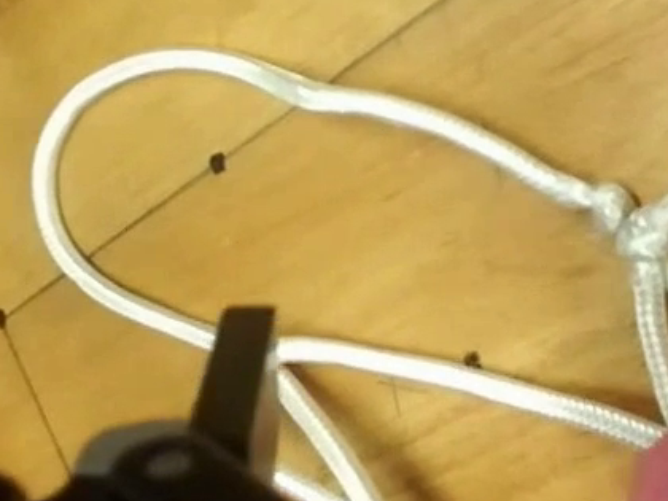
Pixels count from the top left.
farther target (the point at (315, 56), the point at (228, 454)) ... The point at (315, 56).
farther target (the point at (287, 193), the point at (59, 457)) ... The point at (59, 457).
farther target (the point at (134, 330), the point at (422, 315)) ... The point at (134, 330).
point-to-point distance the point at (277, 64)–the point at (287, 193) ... 3.3 cm.
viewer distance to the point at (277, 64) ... 29.2 cm.
